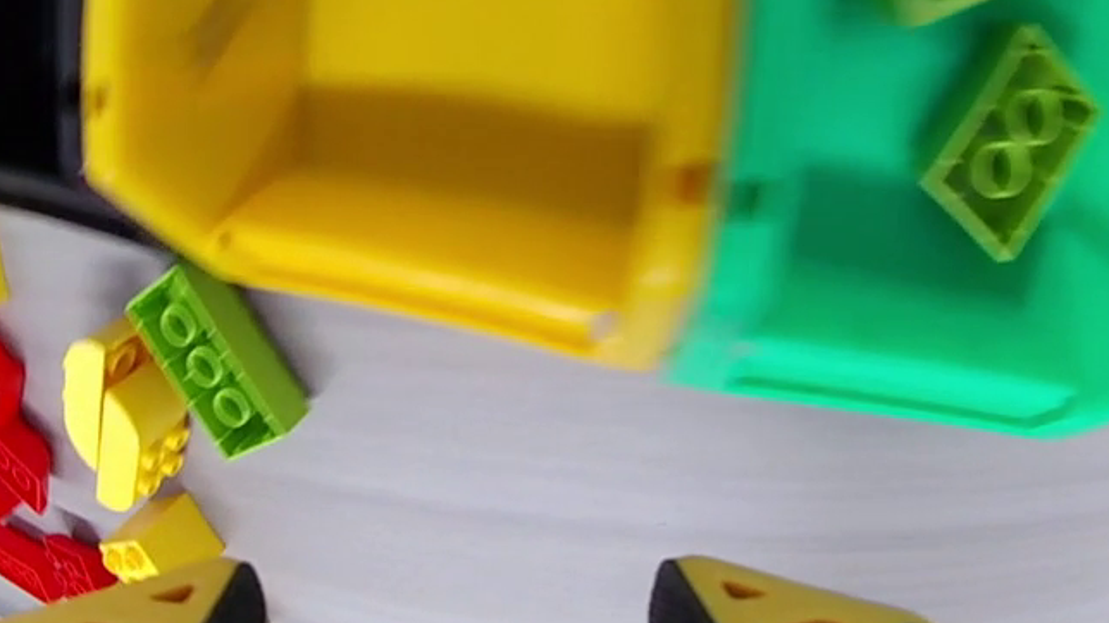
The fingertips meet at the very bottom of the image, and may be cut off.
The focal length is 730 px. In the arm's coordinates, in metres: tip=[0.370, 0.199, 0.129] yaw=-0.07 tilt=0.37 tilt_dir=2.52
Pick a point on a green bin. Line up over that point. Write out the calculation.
Green bin: pixel (887, 277)
Spot straight below the gripper: (588, 370)
Gap right in the image ~ 0.075 m
Gap up in the image ~ 0.015 m
Image right, in the arm's axes = (cos(yaw), sin(yaw)) = (cos(-0.07), sin(-0.07)) = (0.998, -0.070)
Image up, in the arm's axes = (-sin(yaw), cos(yaw)) = (0.070, 0.998)
Move = gap right * image right + gap up * image up = 0.075 * (0.998, -0.070) + 0.015 * (0.070, 0.998) = (0.076, 0.010) m
New position = tip + move = (0.370, 0.199) + (0.076, 0.010) = (0.446, 0.209) m
Length of the move = sqrt(0.076**2 + 0.010**2) = 0.077 m
Lined up to begin with (within 0.02 m)? 0.077 >= 0.02, so no
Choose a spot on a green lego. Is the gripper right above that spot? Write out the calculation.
Green lego: pixel (216, 360)
Spot straight below the gripper: (588, 370)
Gap right in the image ~ -0.119 m
Gap up in the image ~ -0.025 m
Image right, in the arm's axes = (cos(yaw), sin(yaw)) = (cos(-0.07), sin(-0.07)) = (0.998, -0.070)
Image up, in the arm's axes = (-sin(yaw), cos(yaw)) = (0.070, 0.998)
Move = gap right * image right + gap up * image up = -0.119 * (0.998, -0.070) + (-0.025) * (0.070, 0.998) = (-0.121, -0.017) m
New position = tip + move = (0.370, 0.199) + (-0.121, -0.017) = (0.249, 0.182) m
Length of the move = sqrt((-0.121)**2 + (-0.017)**2) = 0.122 m
Lined up (within 0.02 m)? 0.122 >= 0.02, so no
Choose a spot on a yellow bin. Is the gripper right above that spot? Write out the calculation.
Yellow bin: pixel (458, 2)
Spot straight below the gripper: (588, 370)
Gap right in the image ~ -0.041 m
Gap up in the image ~ 0.079 m
Image right, in the arm's axes = (cos(yaw), sin(yaw)) = (cos(-0.07), sin(-0.07)) = (0.998, -0.070)
Image up, in the arm's axes = (-sin(yaw), cos(yaw)) = (0.070, 0.998)
Move = gap right * image right + gap up * image up = -0.041 * (0.998, -0.070) + 0.079 * (0.070, 0.998) = (-0.035, 0.082) m
New position = tip + move = (0.370, 0.199) + (-0.035, 0.082) = (0.335, 0.281) m
Length of the move = sqrt((-0.035)**2 + 0.082**2) = 0.089 m
Lined up (within 0.02 m)? 0.089 >= 0.02, so no
